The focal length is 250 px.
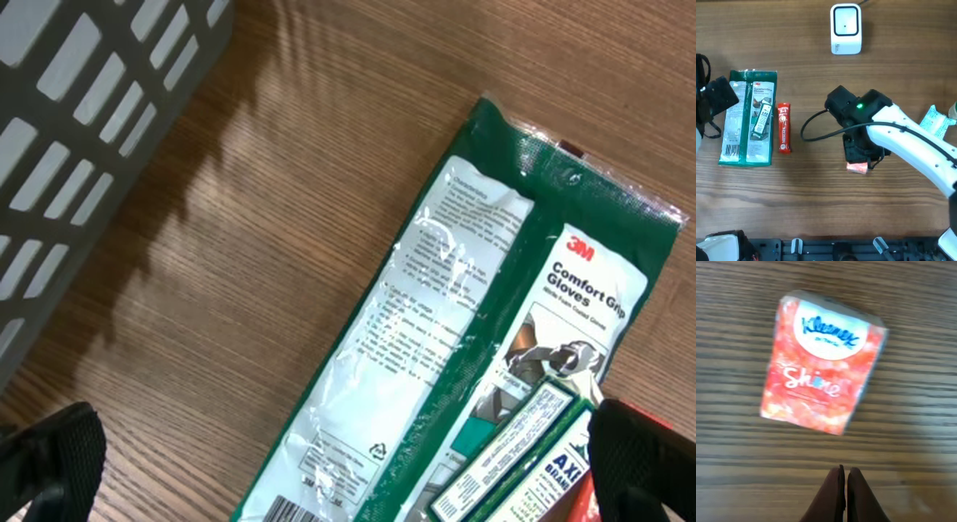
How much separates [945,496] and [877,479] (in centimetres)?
7.8

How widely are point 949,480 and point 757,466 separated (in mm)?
173

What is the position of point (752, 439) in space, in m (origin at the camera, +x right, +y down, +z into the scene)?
(-0.056, 0.036, 0.192)

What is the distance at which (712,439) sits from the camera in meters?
0.191

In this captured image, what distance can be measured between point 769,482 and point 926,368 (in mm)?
160

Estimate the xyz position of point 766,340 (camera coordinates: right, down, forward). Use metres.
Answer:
(-0.036, -0.031, 0.151)

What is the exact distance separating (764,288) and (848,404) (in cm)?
8.0

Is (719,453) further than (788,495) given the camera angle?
No

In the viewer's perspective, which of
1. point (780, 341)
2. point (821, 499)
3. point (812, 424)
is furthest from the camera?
point (812, 424)

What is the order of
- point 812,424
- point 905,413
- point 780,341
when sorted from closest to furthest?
point 780,341 < point 812,424 < point 905,413

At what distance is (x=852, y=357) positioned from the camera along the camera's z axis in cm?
13.0

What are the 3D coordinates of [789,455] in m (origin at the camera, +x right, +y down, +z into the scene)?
(-0.029, 0.051, 0.201)

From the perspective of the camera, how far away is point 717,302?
5.52 inches

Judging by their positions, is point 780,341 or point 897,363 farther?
point 897,363

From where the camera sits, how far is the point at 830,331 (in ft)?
0.400

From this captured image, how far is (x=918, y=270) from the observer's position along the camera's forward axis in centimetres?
13.1

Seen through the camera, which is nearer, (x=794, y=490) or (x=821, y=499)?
(x=821, y=499)

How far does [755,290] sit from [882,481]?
18.4 cm

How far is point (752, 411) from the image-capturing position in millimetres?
178

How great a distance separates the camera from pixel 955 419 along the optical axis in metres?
0.184

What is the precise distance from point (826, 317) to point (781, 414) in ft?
0.205

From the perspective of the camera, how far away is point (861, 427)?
18.7cm

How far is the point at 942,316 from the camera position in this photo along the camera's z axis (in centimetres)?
14.3
